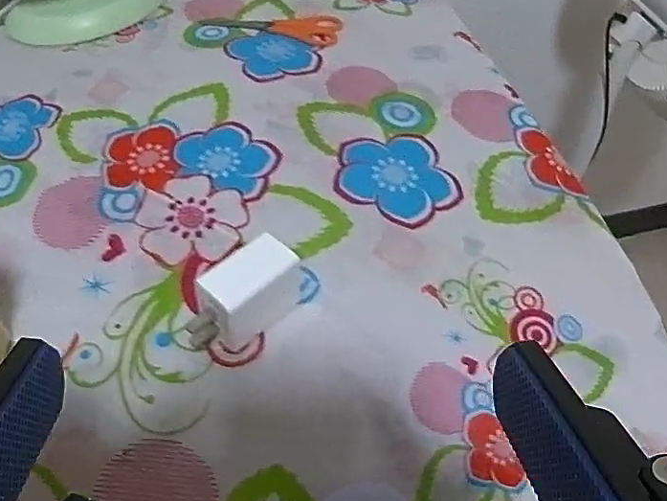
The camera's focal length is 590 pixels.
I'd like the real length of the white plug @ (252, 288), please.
Approximately 66 mm
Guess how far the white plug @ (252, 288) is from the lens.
Approximately 268 mm
